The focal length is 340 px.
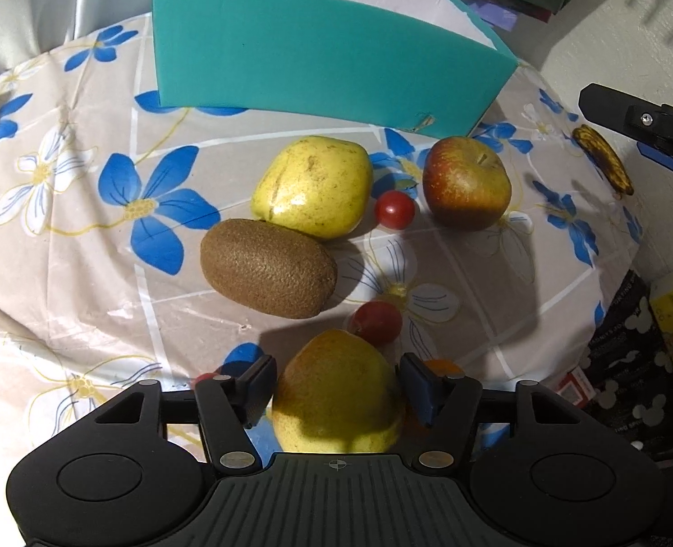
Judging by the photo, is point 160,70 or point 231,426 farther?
point 160,70

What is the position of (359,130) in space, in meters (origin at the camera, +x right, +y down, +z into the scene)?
(0.020, -0.122, 0.269)

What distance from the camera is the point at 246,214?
20.6cm

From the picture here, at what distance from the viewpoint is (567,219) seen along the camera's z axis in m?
0.309

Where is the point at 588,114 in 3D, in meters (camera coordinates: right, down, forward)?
(0.112, -0.071, 0.105)

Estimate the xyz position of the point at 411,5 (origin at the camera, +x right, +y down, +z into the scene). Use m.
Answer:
(0.096, -0.344, 0.322)

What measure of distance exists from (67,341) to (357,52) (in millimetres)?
266

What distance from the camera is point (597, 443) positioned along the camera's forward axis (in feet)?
0.172

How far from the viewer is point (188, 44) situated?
178 mm

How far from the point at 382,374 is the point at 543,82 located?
2.239 feet

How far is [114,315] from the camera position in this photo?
6.19 inches

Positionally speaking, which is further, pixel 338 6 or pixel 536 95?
pixel 536 95

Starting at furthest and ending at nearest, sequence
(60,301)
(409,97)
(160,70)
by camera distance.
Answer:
1. (409,97)
2. (160,70)
3. (60,301)

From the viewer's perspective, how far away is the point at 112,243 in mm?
173

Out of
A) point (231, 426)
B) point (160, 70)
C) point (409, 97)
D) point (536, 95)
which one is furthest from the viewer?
point (536, 95)

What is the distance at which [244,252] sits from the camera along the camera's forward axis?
151 mm

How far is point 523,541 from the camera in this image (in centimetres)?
3.5

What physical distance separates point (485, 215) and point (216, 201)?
178 mm

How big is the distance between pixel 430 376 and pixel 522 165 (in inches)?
12.55

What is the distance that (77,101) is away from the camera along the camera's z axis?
0.212m

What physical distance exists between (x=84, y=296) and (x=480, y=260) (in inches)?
10.69

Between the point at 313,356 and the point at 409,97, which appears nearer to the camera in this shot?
the point at 313,356

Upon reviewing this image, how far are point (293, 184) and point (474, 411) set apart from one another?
0.134 m
